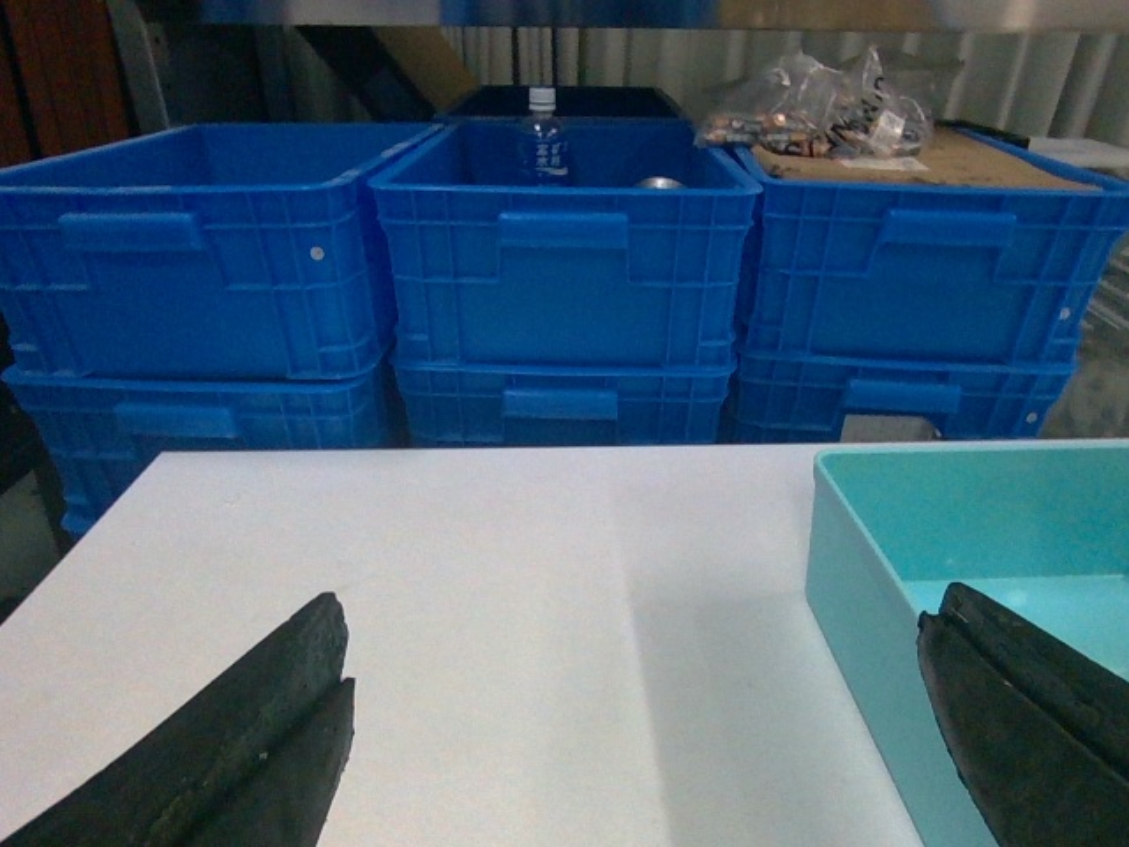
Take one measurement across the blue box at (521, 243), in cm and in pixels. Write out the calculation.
Physical span ≈ 29.0 cm
Opposite edges: (388, 243), (743, 243)
Apparent span = 743 − 388 = 355 px
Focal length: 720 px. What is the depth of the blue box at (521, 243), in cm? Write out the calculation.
Depth = focal length × physical span ÷ apparent span = 720 × 29.0 ÷ 355 = 58.8 cm
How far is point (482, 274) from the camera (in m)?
0.595
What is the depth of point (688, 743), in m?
0.365
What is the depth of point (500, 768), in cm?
35.2
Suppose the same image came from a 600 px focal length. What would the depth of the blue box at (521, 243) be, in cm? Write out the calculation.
Depth = focal length × physical span ÷ apparent span = 600 × 29.0 ÷ 355 = 49.0 cm
